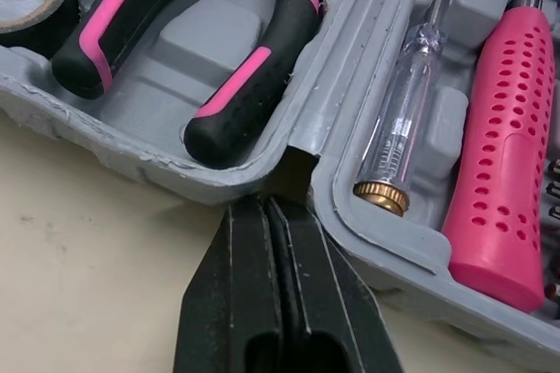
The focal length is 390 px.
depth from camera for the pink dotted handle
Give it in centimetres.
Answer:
8.5
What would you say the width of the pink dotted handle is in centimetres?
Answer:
2.2
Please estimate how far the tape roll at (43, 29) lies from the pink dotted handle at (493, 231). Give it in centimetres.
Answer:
11.8
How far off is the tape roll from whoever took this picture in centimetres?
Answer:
9.7
